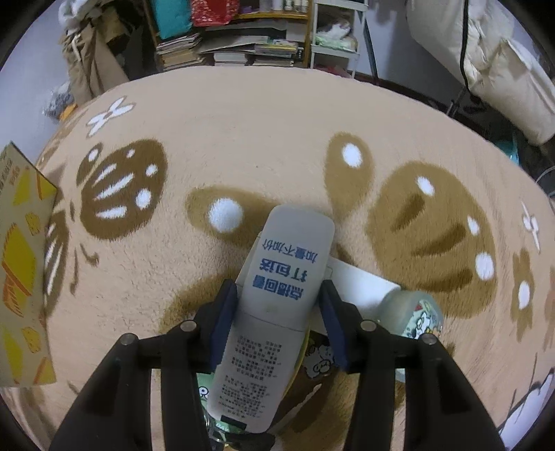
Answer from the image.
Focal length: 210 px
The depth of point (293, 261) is 4.5 inches.
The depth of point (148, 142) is 7.2 inches.
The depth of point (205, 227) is 5.9 inches.
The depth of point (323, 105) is 8.2 inches.
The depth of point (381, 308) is 4.6 inches.
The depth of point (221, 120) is 7.6 inches.
